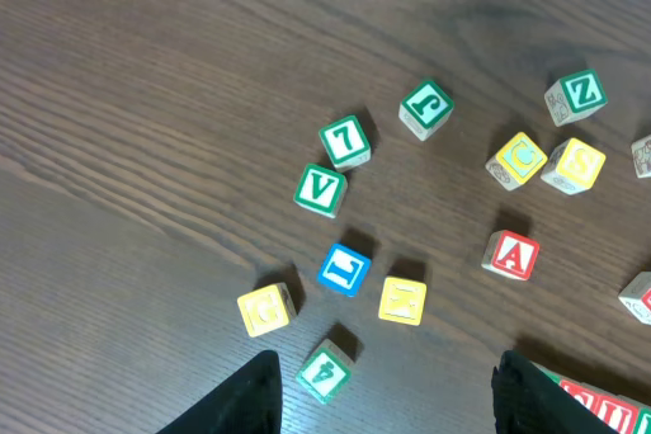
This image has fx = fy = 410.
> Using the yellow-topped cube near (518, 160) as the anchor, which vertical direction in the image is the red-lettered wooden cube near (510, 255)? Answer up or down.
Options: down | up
down
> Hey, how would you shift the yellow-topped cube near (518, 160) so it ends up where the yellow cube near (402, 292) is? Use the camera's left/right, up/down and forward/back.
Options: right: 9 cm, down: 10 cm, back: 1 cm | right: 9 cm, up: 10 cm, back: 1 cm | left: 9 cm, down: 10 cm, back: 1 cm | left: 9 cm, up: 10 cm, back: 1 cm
left: 9 cm, down: 10 cm, back: 1 cm
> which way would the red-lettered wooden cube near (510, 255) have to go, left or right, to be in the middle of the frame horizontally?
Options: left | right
left
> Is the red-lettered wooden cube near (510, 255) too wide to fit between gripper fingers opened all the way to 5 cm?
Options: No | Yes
No
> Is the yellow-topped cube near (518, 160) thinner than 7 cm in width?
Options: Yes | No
Yes
